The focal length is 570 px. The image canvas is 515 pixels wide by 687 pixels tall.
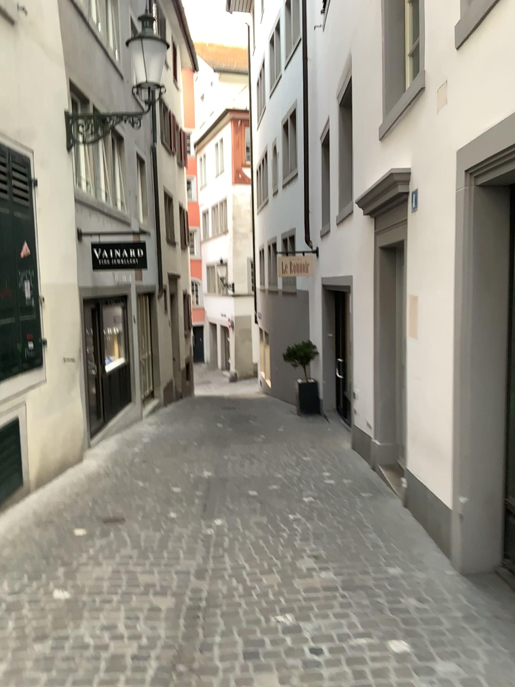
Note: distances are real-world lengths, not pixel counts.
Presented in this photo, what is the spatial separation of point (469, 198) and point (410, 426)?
6.70 feet

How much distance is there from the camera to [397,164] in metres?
4.62

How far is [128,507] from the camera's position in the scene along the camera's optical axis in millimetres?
4914

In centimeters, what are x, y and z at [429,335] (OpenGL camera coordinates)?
(121, 4, -407)

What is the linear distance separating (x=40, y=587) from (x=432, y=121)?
148 inches

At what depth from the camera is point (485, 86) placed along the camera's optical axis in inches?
112

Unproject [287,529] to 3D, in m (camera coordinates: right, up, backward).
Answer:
(0.22, -1.42, -4.34)

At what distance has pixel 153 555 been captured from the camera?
3.85m

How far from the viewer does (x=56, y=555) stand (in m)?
3.84

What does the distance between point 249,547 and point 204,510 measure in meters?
0.97

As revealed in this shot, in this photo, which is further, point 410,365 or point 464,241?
point 410,365

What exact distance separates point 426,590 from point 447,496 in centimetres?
63

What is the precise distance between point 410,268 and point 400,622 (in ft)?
8.47

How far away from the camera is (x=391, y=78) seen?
4715 millimetres

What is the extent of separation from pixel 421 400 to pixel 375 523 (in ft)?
3.29

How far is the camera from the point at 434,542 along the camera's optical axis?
3902mm

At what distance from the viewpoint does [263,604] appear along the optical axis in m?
3.12

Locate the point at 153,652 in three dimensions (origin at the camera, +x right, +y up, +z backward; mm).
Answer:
(-489, -1438, -2658)

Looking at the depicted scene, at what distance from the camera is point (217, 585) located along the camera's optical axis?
11.1ft
